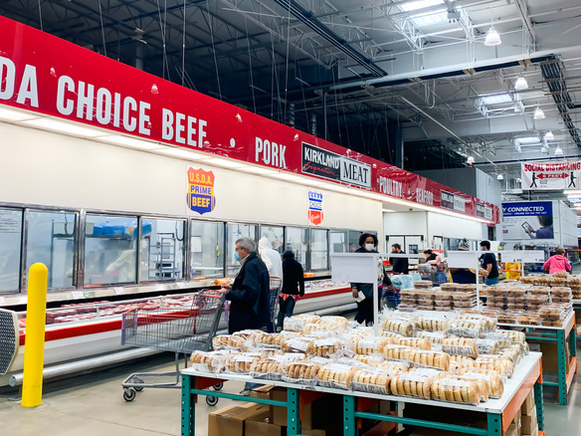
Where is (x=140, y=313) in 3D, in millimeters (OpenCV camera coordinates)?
(-1460, 926, 5067)

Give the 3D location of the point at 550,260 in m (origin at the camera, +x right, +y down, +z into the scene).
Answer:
(5.67, 0.92, 11.67)

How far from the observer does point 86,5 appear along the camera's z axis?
1142 cm

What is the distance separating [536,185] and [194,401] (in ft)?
50.0

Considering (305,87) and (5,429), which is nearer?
(5,429)

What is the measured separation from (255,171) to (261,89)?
7083 millimetres

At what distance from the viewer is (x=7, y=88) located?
452 centimetres

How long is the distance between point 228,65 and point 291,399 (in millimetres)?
13525

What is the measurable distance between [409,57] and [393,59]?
41 cm

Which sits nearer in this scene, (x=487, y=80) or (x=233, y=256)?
(x=233, y=256)

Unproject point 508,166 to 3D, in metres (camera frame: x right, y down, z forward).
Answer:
(12.39, -2.91, 30.30)

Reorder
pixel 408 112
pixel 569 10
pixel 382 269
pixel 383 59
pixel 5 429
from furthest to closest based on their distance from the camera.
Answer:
pixel 408 112, pixel 383 59, pixel 569 10, pixel 382 269, pixel 5 429

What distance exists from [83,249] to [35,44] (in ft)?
8.47

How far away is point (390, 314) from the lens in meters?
4.65

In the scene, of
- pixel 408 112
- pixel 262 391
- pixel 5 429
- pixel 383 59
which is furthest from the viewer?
pixel 408 112

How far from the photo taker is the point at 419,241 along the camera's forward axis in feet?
60.3

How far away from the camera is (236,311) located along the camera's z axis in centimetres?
514

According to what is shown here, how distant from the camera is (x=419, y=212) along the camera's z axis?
62.0ft

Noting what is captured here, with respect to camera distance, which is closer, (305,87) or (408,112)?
(305,87)

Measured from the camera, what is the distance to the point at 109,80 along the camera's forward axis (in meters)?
5.47

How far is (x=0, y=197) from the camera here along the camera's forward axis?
544 centimetres

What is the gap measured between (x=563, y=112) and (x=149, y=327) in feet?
53.1

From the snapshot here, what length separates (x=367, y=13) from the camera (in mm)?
12103
